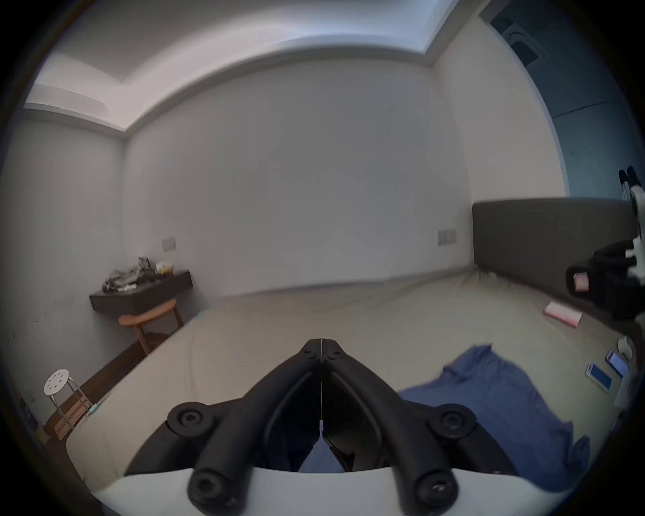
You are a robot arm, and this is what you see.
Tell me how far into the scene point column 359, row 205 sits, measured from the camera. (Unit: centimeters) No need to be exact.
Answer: Estimated at 120 cm.
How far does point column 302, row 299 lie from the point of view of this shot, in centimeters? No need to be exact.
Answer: Its depth is about 112 cm.
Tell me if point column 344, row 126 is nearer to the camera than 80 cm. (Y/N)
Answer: N
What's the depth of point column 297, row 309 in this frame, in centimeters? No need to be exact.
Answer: 98 cm, roughly.
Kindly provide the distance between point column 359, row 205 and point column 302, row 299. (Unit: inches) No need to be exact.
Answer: ~27 in
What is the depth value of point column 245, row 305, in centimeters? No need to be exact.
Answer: The camera is 110 cm from point column 245, row 305.
